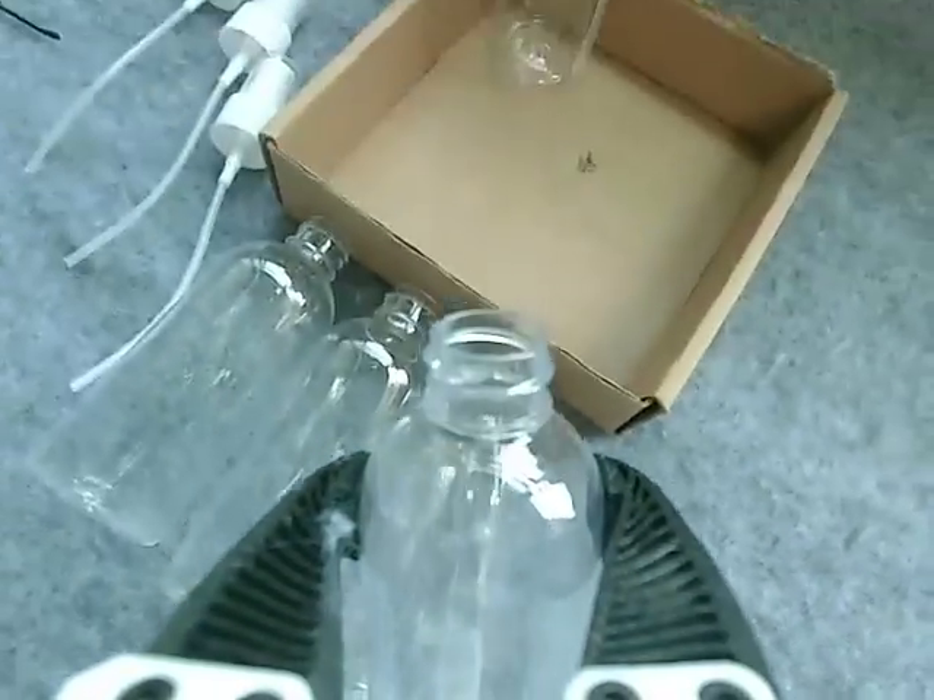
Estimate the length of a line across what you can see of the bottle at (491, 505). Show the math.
True span ≈ 3.8 cm
Endpoints: (362, 505), (601, 505)
Span in pixels = 601 - 362 = 239 px
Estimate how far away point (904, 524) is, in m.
0.229
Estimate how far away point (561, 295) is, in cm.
24.2
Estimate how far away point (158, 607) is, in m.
0.192
